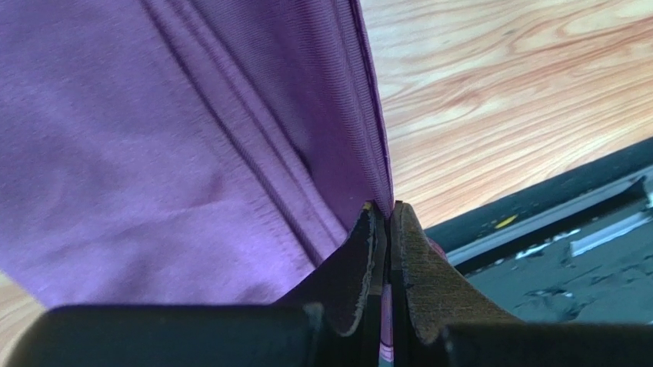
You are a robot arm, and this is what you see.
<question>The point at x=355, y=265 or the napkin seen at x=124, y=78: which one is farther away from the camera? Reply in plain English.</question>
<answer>For the point at x=355, y=265 versus the napkin seen at x=124, y=78, the deeper object is the napkin seen at x=124, y=78.</answer>
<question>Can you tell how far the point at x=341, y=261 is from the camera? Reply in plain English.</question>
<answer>The point at x=341, y=261 is at a depth of 101 mm.</answer>
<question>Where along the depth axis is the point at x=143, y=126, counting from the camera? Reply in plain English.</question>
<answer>The point at x=143, y=126 has a depth from the camera of 167 mm.</answer>
